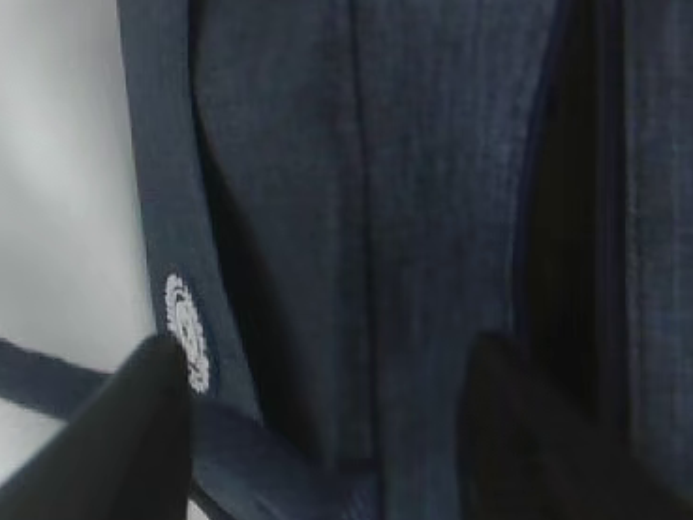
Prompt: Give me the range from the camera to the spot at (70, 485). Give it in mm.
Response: 85

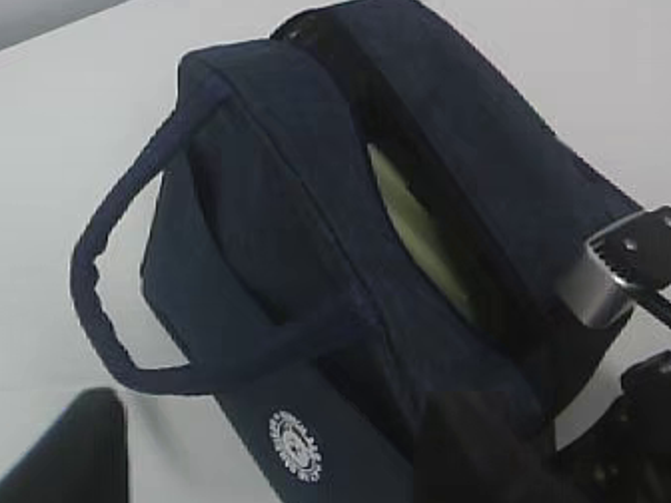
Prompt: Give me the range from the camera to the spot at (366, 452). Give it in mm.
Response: 393

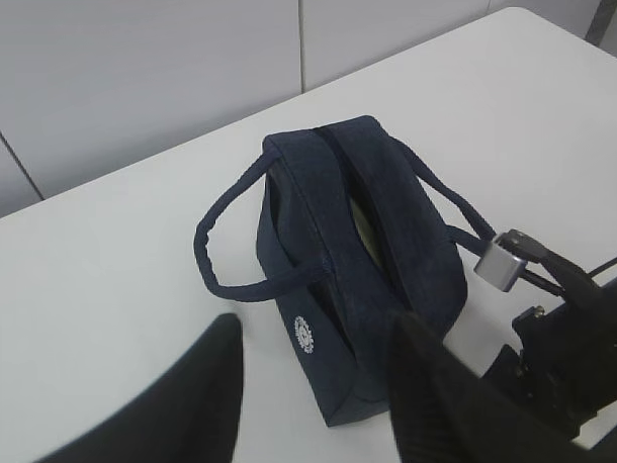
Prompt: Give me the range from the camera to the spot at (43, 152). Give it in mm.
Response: 617

